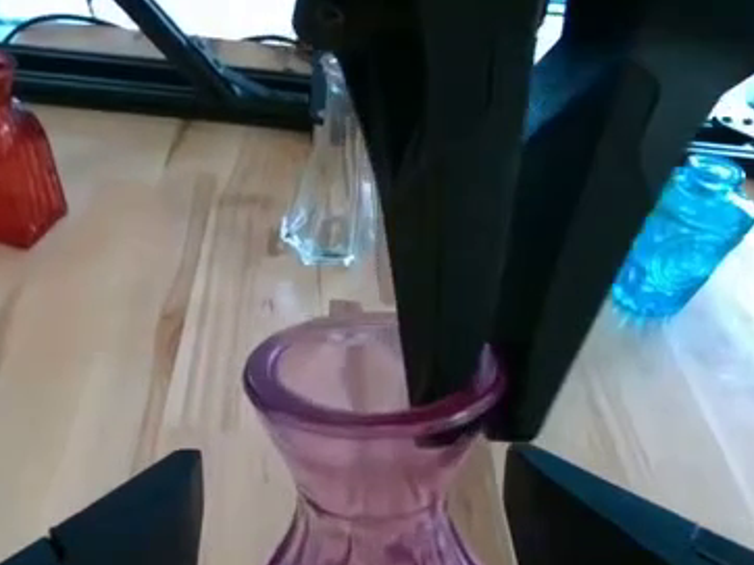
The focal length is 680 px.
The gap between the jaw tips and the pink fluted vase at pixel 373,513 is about 0.015 m.
